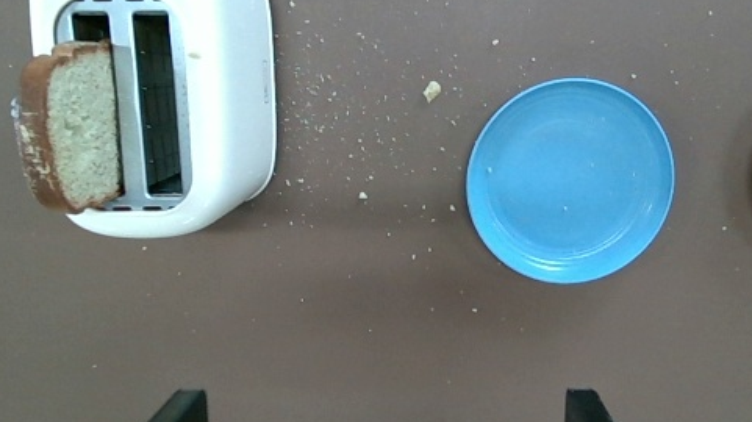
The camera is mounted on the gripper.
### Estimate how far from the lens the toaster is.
40.9 centimetres

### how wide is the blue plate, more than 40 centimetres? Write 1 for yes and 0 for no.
0

